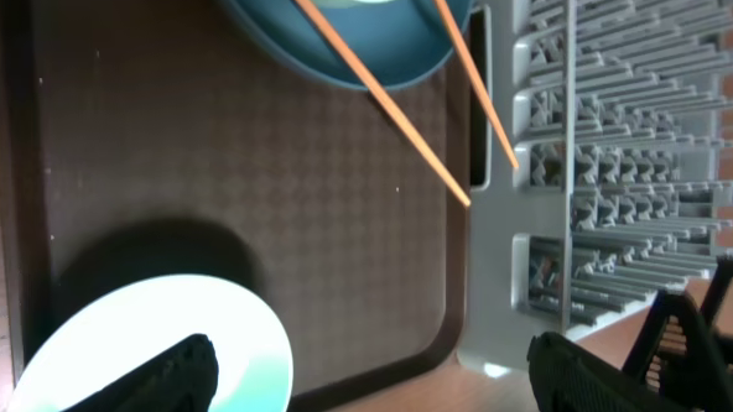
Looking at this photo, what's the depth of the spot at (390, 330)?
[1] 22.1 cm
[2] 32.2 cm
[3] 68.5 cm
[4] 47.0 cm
2
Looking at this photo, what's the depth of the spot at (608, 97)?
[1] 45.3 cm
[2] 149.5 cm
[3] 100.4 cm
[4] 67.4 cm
1
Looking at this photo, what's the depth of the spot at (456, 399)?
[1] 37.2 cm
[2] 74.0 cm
1
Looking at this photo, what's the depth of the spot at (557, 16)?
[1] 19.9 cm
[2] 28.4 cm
2
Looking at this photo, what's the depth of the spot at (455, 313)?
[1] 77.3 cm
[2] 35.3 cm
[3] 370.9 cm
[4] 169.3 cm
2
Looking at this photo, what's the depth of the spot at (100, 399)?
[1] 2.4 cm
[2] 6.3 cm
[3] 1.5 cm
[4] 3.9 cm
2
